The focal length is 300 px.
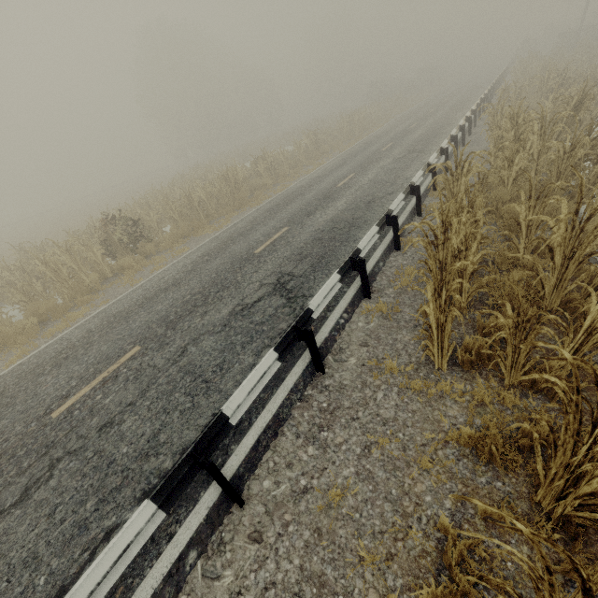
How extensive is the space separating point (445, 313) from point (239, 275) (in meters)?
5.49

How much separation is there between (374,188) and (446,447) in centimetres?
979

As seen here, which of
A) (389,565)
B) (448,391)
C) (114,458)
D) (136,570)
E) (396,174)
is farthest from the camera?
(396,174)

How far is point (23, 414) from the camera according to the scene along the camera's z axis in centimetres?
541

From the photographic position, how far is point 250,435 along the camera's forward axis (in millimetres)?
3902

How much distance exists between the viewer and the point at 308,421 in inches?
158

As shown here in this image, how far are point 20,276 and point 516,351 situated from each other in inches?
638

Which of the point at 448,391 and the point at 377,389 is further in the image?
the point at 377,389

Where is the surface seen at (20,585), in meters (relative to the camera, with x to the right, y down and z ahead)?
(-2.88, 2.96, 3.09)

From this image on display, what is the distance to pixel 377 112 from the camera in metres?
31.4

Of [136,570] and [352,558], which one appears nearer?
[352,558]

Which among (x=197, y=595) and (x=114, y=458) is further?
(x=114, y=458)

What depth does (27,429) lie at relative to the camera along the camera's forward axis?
5023 mm

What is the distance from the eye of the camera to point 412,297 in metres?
5.62

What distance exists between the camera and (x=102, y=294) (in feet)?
33.8

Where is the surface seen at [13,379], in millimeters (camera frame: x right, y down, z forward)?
(-6381, 1807, 6684)

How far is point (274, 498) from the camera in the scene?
131 inches

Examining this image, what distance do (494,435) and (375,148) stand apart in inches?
712

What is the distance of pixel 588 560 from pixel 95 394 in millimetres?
6597

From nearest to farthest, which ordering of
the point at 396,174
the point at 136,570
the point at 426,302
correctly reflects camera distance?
1. the point at 136,570
2. the point at 426,302
3. the point at 396,174
